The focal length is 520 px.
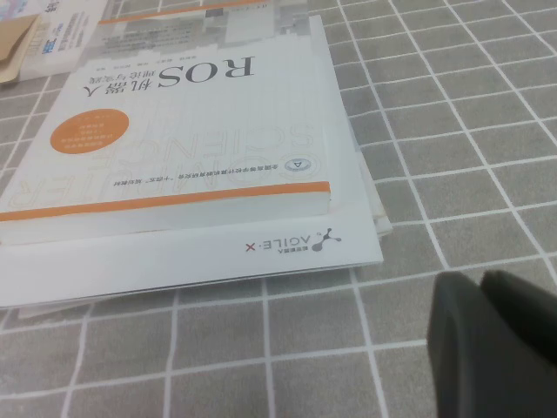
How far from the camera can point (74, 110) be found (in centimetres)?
36.6

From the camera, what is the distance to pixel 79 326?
0.278 meters

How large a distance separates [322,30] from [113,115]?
0.554 ft

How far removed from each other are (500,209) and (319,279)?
10.8 cm

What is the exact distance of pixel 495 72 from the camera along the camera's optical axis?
38.2cm

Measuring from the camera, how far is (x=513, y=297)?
0.310ft

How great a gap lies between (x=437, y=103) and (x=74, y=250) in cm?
25.6

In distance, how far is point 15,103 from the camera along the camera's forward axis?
17.81 inches

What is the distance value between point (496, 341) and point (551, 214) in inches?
9.64

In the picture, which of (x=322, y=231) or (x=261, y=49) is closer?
(x=322, y=231)

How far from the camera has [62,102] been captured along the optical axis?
1.234ft

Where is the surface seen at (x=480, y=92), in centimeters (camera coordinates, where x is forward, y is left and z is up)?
(36.9, -14.5, 8.5)

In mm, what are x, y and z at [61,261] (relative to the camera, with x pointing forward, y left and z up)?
(284, 113, -25)

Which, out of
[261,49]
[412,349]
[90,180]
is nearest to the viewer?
[412,349]

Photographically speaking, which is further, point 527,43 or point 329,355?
point 527,43

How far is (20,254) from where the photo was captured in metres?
0.292

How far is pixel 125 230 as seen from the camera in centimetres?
29.0

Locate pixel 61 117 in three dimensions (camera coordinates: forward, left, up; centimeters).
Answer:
(36.1, 14.3, 6.6)

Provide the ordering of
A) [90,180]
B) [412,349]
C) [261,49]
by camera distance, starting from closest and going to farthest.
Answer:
[412,349] < [90,180] < [261,49]

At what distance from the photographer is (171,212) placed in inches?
11.12

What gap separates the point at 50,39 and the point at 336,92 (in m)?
0.312

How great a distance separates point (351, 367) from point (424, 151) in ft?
0.517

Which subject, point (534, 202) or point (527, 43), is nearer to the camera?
point (534, 202)
